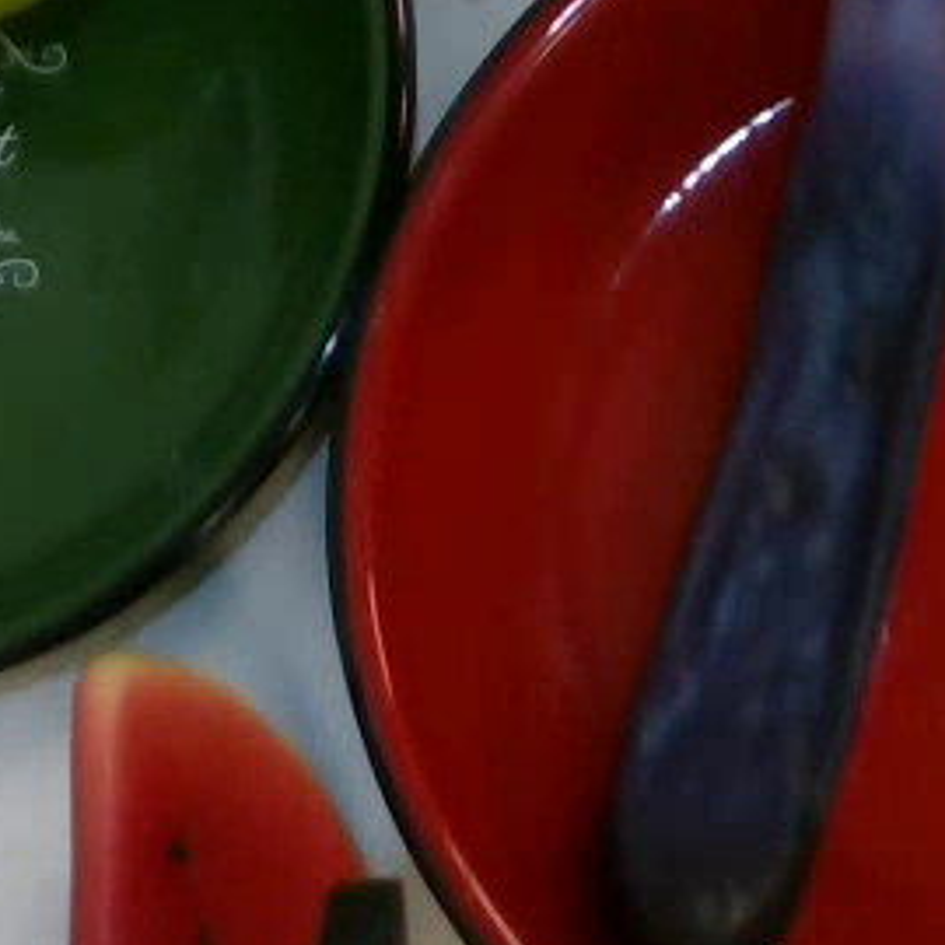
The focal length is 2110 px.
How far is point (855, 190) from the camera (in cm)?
35.3
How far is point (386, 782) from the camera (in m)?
0.35
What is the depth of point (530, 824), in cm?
37.2
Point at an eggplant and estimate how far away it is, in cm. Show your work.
Pixel: (747, 701)
Edge pixels: (750, 358), (926, 404)
Apparent size = sqrt((926 - 750)**2 + (404 - 358)**2) = 182 px
Actual size ~ 3.0 cm
Depth = focal length * actual size / apparent size = 2110 * 3.0 / 182 = 34.8 cm
